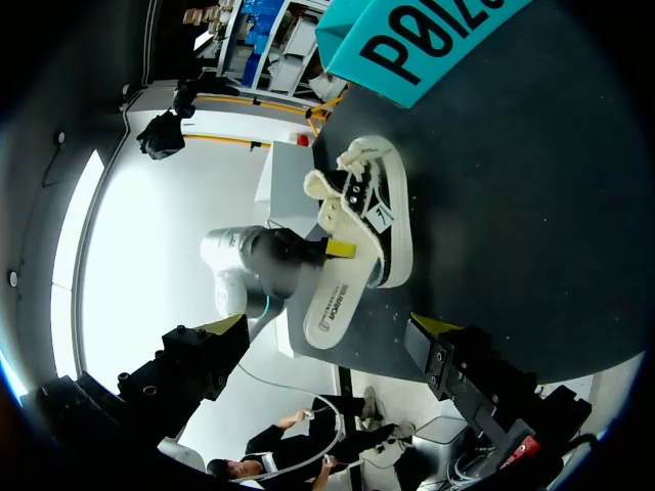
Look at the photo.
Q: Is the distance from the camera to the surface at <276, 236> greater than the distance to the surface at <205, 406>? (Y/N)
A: N
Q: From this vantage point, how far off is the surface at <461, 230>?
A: It's roughly 0.22 m from the lens.
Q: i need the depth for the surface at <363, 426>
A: Somewhere near 1.27 m.
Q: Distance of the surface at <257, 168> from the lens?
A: I'd say 1.96 m.
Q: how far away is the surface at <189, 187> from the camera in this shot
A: About 1.63 m.
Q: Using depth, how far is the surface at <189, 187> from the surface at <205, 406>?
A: Roughly 1.88 m in a straight line.
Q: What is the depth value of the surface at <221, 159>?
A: It's about 1.83 m away.
